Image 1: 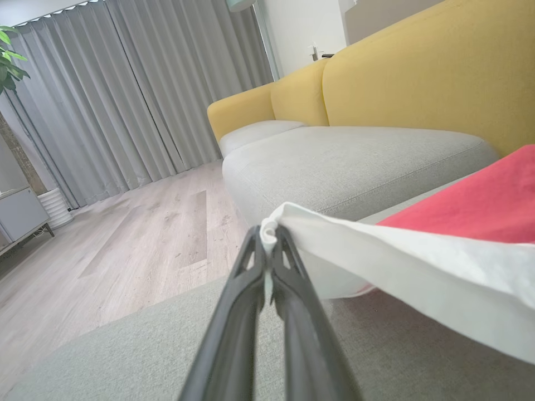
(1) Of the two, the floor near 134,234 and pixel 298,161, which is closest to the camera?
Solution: pixel 298,161
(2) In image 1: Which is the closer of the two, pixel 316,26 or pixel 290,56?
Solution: pixel 316,26
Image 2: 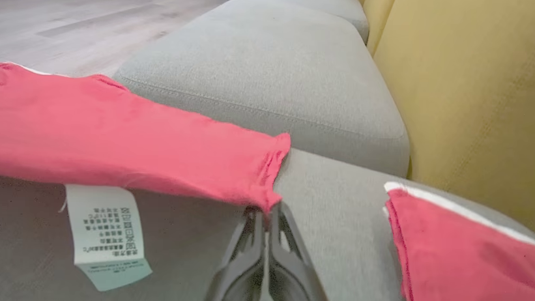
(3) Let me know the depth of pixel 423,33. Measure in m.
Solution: 0.79
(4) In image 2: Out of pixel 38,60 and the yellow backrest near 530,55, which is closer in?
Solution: yellow backrest near 530,55
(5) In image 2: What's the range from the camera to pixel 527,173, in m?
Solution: 0.44
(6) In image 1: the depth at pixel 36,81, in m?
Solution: 2.96
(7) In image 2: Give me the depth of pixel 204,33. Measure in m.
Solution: 0.74
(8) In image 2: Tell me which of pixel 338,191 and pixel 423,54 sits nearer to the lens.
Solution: pixel 338,191
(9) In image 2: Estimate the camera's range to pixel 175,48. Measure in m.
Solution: 0.63
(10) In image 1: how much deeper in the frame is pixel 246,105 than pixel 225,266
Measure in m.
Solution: 1.56
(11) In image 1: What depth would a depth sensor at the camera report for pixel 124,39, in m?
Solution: 3.02
